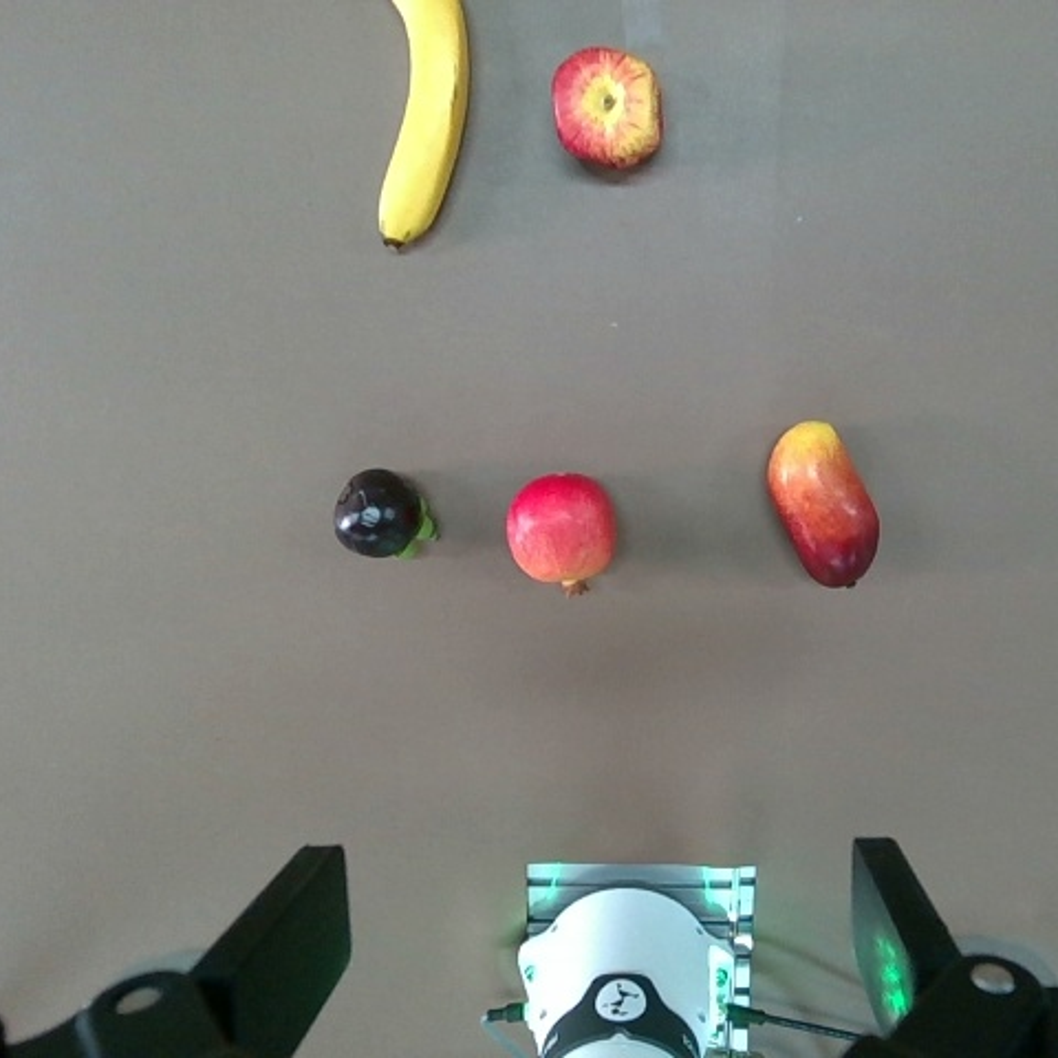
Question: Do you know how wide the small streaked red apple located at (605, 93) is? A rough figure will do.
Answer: My estimate is 6 centimeters.

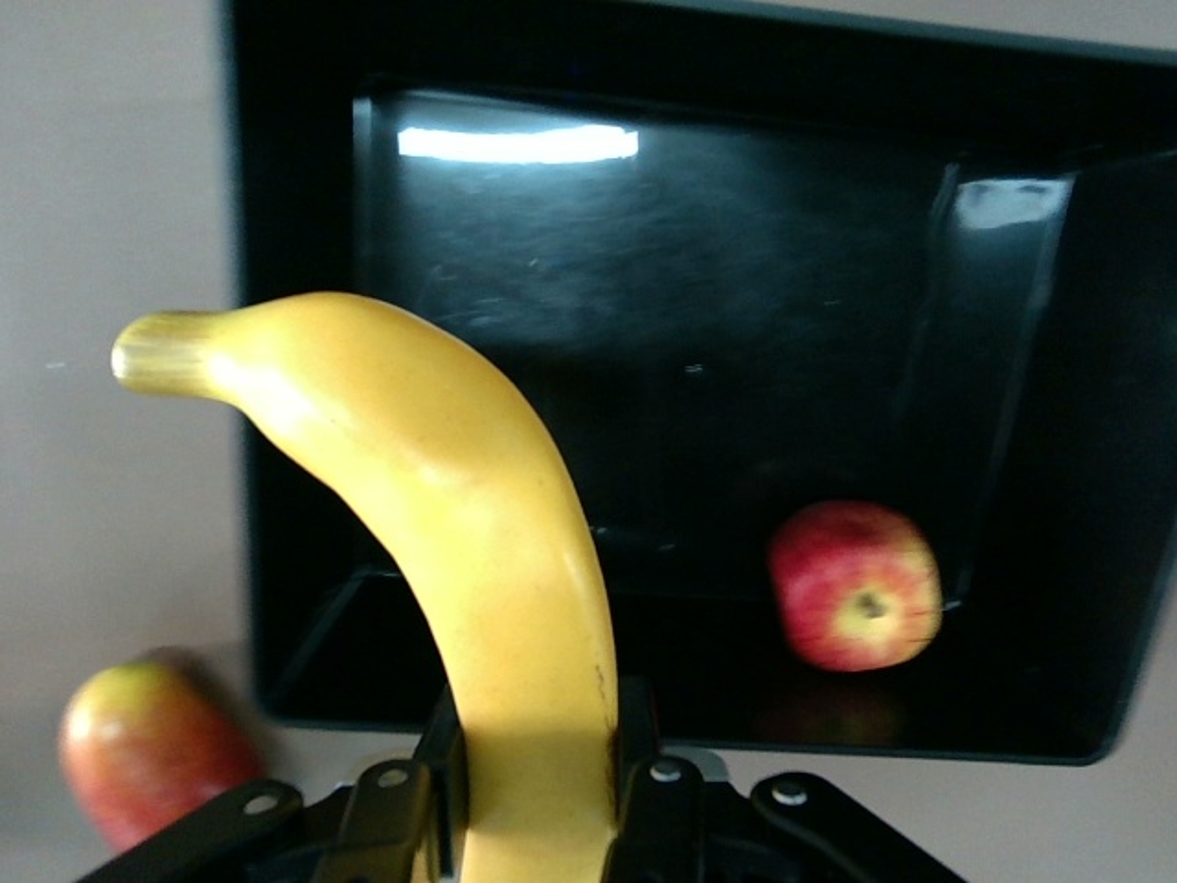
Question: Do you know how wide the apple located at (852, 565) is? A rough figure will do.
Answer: My estimate is 7 centimeters.

